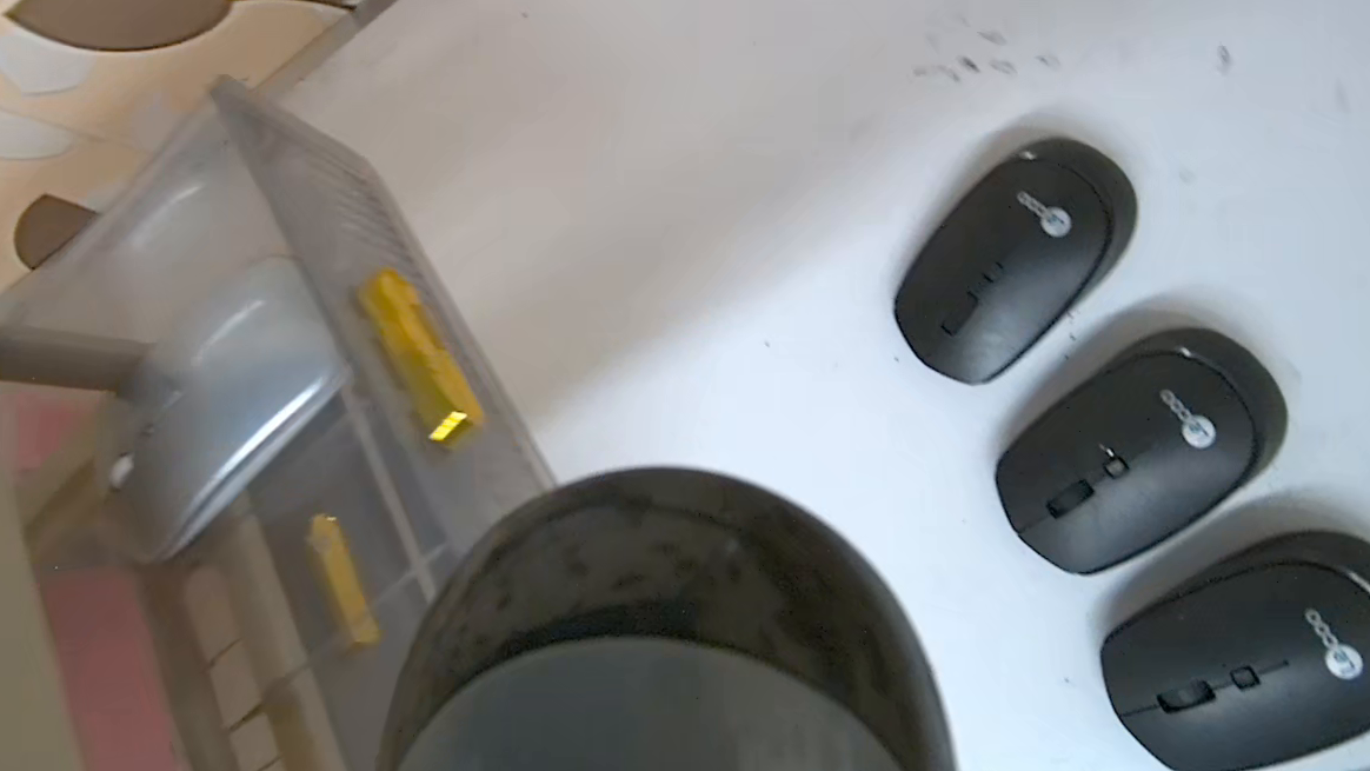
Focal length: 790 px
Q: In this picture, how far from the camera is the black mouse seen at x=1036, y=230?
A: About 29.8 cm.
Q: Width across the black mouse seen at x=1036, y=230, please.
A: I'd put it at 5.5 cm.
